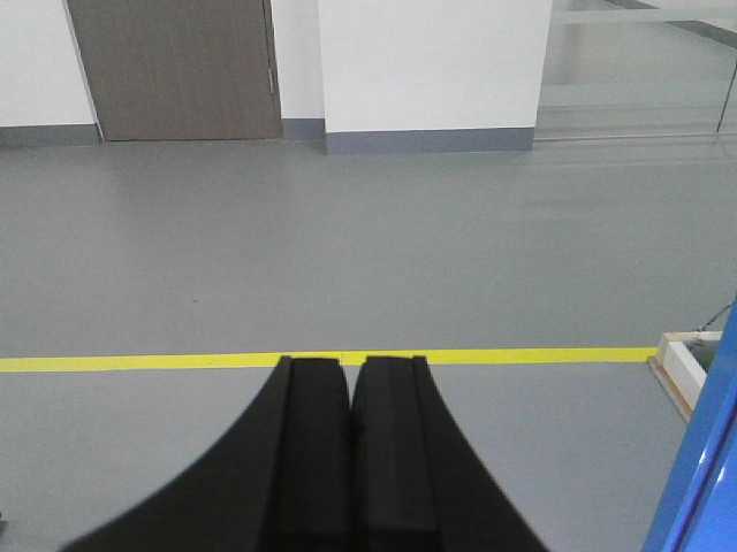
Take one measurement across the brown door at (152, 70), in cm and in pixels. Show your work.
True size ≈ 93.0 cm
Edge pixels: (84, 70), (276, 70)
Size in the image = 276 − 84 = 192 px
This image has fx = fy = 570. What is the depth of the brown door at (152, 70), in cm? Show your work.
Depth = focal length × true size ÷ size in the image = 570 × 93.0 ÷ 192 = 276.1 cm
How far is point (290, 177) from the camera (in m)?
2.479
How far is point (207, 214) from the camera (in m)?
2.210
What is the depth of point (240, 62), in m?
2.731
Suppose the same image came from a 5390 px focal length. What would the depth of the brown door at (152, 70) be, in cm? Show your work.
Depth = focal length × true size ÷ size in the image = 5390 × 93.0 ÷ 192 = 2610.8 cm
